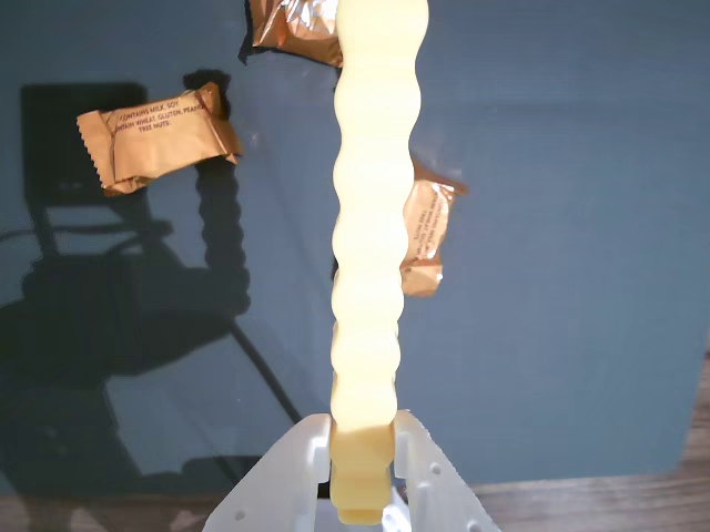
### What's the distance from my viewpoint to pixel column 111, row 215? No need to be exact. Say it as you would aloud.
Twenty-two centimetres

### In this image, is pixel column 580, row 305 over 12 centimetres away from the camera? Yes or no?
Yes

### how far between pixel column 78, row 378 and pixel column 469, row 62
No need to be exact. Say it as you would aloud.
Twenty-one centimetres

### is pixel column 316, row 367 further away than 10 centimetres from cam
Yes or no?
Yes

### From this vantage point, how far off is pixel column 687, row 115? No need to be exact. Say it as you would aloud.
Twenty-two centimetres

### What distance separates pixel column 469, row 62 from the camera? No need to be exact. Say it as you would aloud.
Twenty-one centimetres

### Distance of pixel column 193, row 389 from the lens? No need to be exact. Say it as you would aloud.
Twenty-three centimetres

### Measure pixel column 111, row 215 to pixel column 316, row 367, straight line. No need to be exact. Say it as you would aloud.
Ten centimetres

